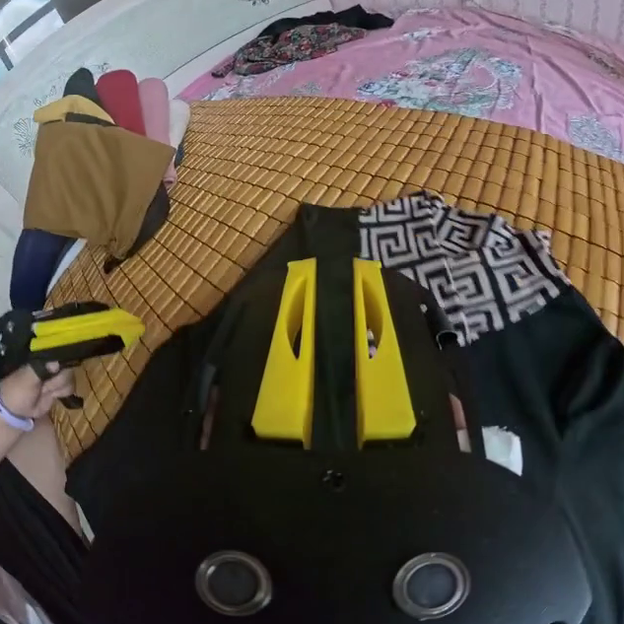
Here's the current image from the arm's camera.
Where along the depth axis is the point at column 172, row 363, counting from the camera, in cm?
28.8cm
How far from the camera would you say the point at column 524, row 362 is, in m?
0.184m
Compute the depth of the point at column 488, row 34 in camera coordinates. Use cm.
41.3cm
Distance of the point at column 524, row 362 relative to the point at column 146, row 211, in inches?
20.6in
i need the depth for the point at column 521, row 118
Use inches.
10.9in
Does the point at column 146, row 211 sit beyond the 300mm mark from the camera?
yes
